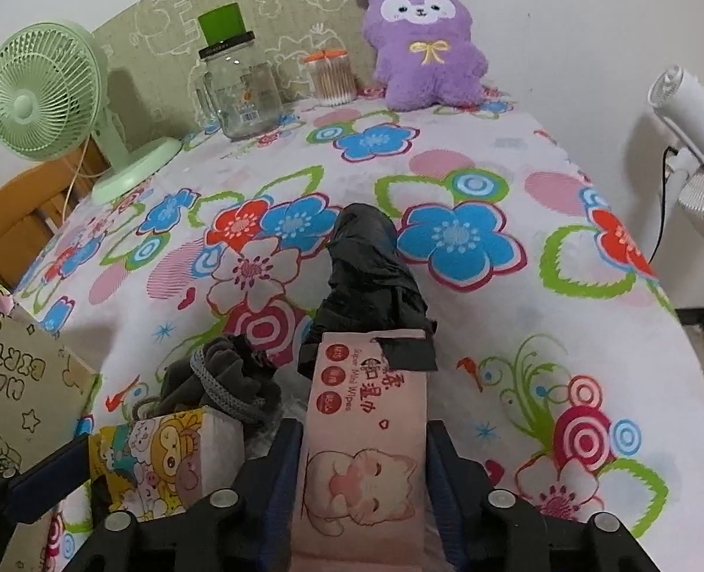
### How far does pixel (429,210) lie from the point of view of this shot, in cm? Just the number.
23.8

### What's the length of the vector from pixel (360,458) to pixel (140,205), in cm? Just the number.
41.5

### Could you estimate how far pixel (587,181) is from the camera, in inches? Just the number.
9.4

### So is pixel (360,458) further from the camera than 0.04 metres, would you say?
Yes.

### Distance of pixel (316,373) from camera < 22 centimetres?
Yes.

